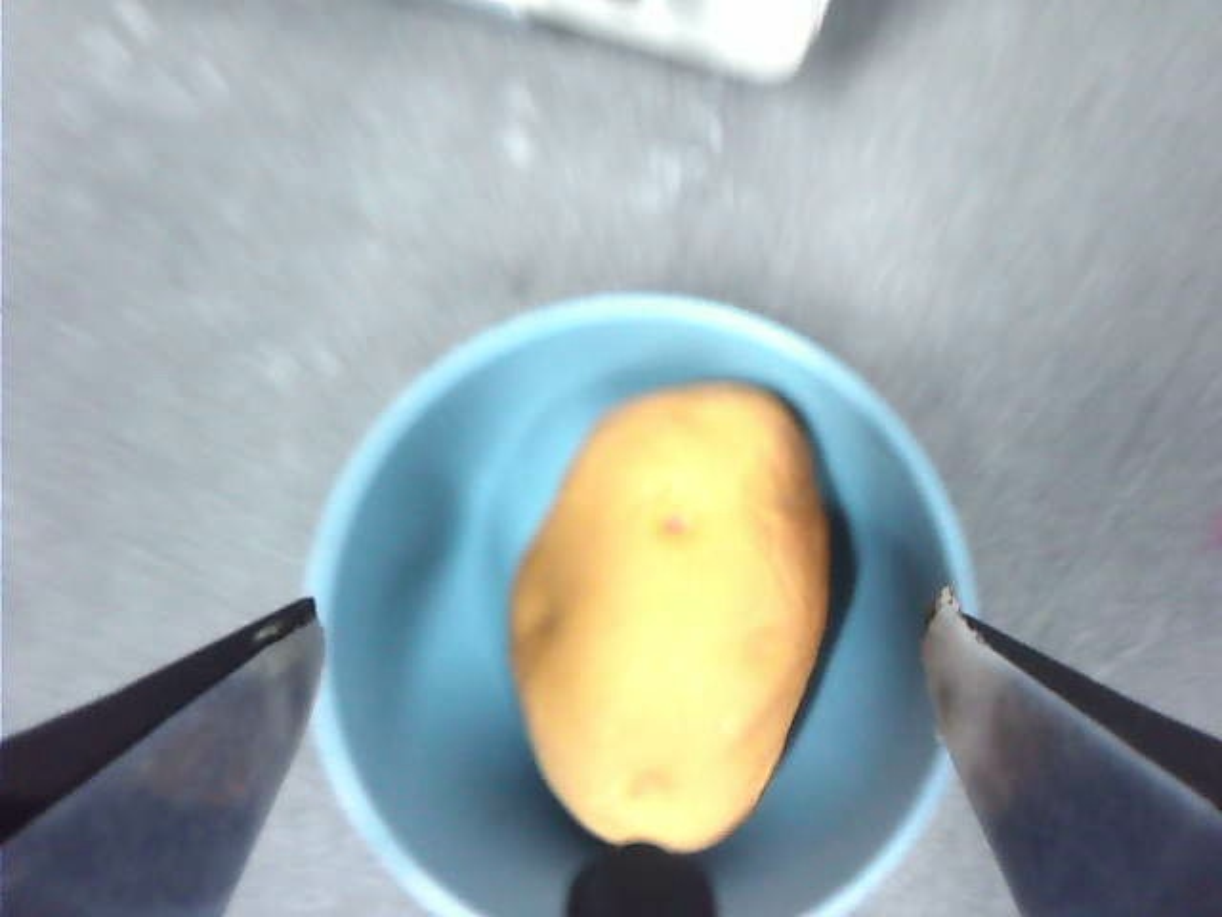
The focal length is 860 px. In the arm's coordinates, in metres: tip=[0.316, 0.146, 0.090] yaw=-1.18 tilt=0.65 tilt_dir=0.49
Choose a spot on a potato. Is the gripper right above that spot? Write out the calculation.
Potato: pixel (671, 604)
Going straight down, the gripper lands at: (633, 632)
Gap right in the image ≈ 0.007 m
Gap up in the image ≈ 0.005 m
Image right, in the arm's axes = (cos(yaw), sin(yaw)) = (cos(-1.18), sin(-1.18)) = (0.381, -0.925)
Image up, in the arm's axes = (-sin(yaw), cos(yaw)) = (0.925, 0.381)
Move = gap right × image right + gap up × image up = 0.007 × (0.381, -0.925) + 0.005 × (0.925, 0.381) = (0.007, -0.005) m
New position = tip + move = (0.316, 0.146) + (0.007, -0.005) = (0.323, 0.141) m
Distance to move = √(0.007² + (-0.005)²) = 0.009 m
Lined up (within 0.02 m)? 0.009 < 0.02, so yes
